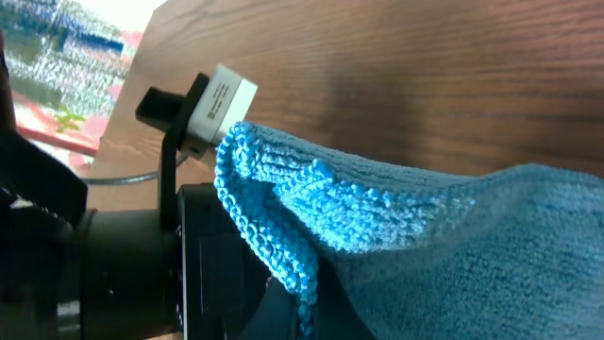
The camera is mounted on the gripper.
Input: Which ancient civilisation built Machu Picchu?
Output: The Inca
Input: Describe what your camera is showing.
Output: A blue fabric item with a textured edge lies over a brown wooden surface next to black gripper parts, with a colourful patterned fabric in the top left corner.
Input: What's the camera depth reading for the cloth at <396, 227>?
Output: 8.5 cm
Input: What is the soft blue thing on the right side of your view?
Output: It is a piece of blue fabric with a thick, textured edge.
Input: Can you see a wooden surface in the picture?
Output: Yes, a brown one.
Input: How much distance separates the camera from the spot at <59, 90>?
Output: 79.2 cm
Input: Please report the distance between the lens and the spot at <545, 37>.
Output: 15.5 cm
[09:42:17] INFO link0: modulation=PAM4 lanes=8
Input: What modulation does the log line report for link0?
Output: PAM4
